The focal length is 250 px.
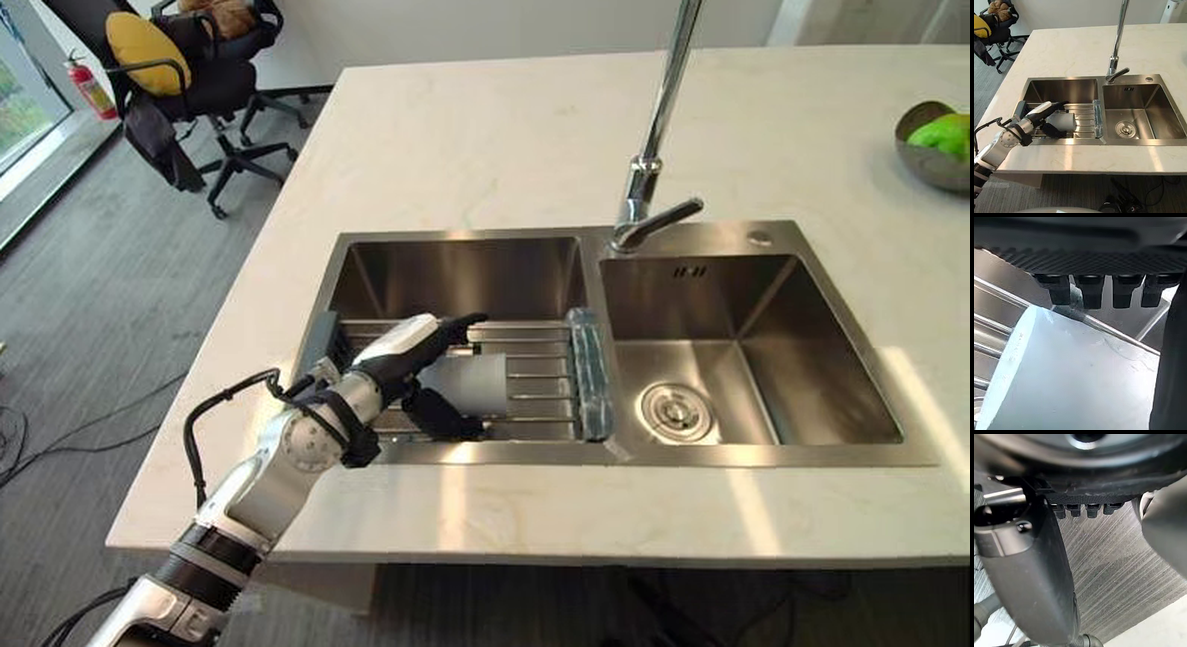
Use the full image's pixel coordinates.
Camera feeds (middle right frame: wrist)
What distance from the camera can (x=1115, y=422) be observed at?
123mm

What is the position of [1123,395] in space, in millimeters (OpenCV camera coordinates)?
(23, 37, 126)

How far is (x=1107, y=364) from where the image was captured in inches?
5.10

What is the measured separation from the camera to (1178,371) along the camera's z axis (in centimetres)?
5.7

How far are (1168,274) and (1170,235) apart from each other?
41mm

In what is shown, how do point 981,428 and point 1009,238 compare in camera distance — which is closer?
point 1009,238

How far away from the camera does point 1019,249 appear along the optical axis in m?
0.07

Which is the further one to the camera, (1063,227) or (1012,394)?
(1012,394)

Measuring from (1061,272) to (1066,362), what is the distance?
50mm

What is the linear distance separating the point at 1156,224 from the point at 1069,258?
3.0 centimetres

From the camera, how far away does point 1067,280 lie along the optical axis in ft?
0.42

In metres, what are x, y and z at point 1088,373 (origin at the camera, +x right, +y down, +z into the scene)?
(0.004, 0.025, 0.124)

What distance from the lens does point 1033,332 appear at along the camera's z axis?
0.409 ft

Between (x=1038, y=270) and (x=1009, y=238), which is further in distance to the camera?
(x=1038, y=270)

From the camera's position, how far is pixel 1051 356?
0.12 metres

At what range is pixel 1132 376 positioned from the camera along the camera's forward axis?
132mm

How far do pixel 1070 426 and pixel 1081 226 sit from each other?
0.316 feet

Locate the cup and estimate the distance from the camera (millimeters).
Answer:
[1078,404], 119 millimeters
